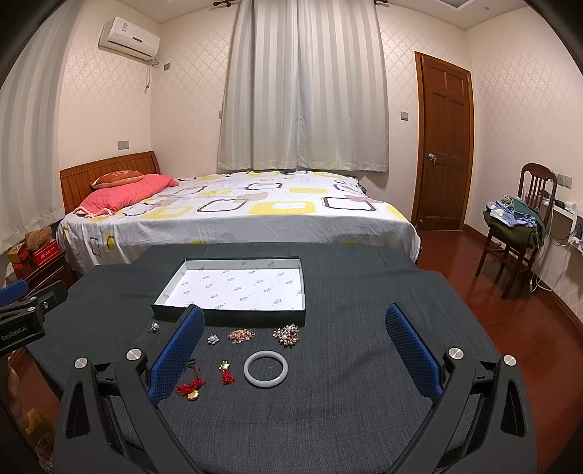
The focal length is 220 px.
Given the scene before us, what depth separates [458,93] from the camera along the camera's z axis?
5.102 feet

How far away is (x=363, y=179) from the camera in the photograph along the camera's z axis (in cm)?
208.4

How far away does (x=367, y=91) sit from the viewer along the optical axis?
1.669 meters

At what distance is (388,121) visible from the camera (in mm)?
1805

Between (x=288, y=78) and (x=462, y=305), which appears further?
(x=288, y=78)

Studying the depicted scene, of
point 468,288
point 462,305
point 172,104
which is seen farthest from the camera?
point 172,104

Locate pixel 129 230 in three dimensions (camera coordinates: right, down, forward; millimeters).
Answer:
(-775, -66, 833)

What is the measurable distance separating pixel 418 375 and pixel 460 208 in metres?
2.896

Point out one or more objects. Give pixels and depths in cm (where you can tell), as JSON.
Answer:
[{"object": "pearl cluster brooch", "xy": [287, 334], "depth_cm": 36.8}, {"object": "pale bangle", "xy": [266, 368]}, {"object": "box", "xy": [233, 314], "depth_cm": 39.6}]

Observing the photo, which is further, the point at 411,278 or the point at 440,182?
the point at 440,182

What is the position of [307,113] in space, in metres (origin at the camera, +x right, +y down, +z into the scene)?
(0.117, -1.201, 1.797)

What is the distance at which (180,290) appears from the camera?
496mm

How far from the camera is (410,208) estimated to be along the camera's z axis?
2.207 meters

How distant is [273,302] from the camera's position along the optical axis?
46.7 cm

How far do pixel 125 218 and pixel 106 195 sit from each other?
507mm

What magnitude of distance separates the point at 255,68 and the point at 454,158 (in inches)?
89.95

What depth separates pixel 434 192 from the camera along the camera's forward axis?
207.2cm

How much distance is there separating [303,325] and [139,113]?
2.624 metres
